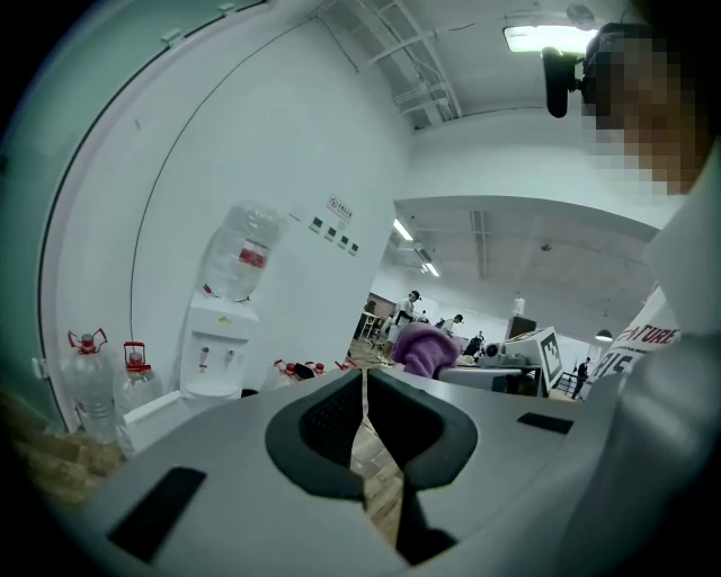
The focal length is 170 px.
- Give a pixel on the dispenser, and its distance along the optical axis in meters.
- (216, 349), 0.6 m
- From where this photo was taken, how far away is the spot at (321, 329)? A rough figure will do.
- 1.3 m
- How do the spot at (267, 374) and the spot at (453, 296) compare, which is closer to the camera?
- the spot at (267, 374)
